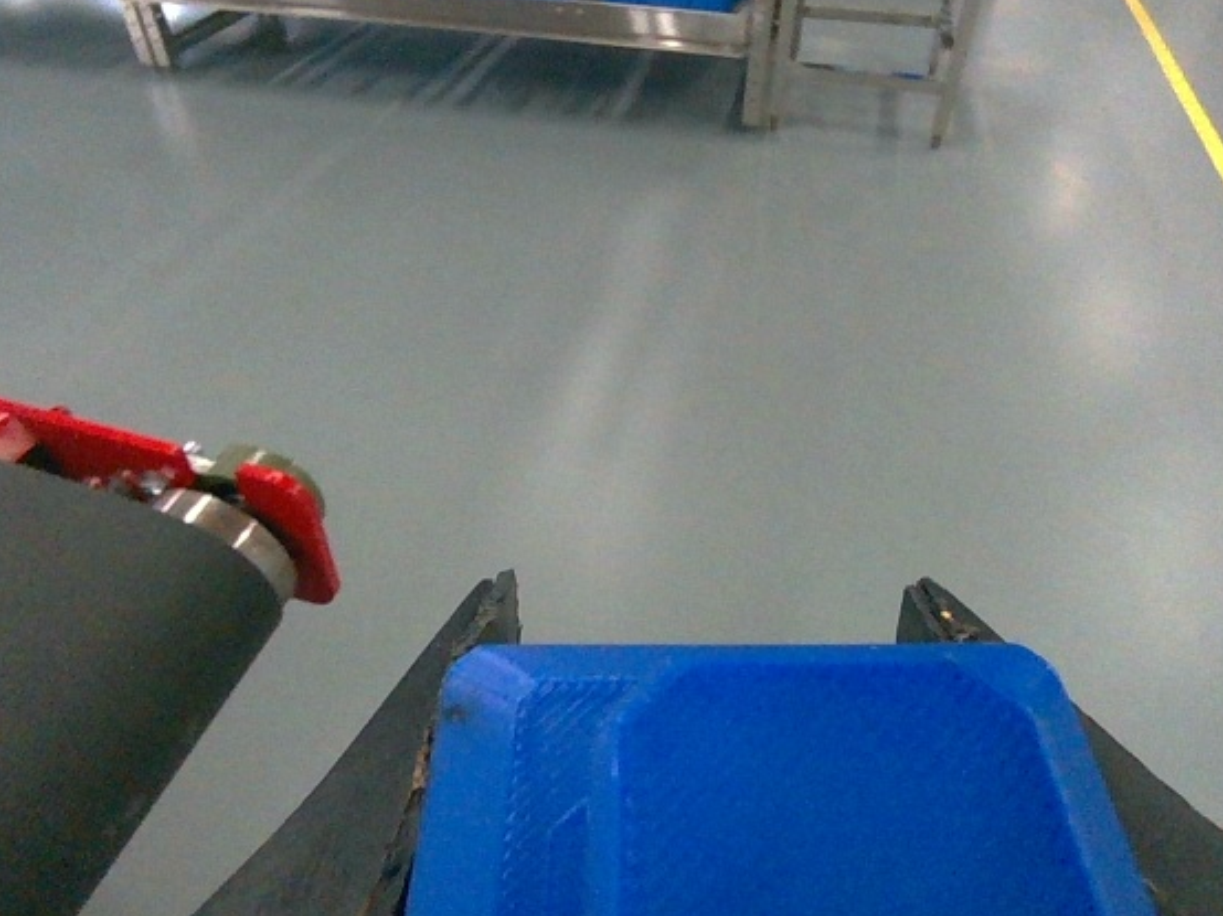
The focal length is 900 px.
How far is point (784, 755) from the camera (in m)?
0.06
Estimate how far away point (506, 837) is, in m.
0.07
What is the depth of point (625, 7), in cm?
231.1
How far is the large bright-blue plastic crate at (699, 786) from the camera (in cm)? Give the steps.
Real size ≈ 4.7 cm
Endpoints: (431, 786), (1104, 786)
Size in pixels = 1104 − 431 = 673 px
Depth = focal length × real size ÷ size in pixels = 900 × 4.7 ÷ 673 = 6.3 cm
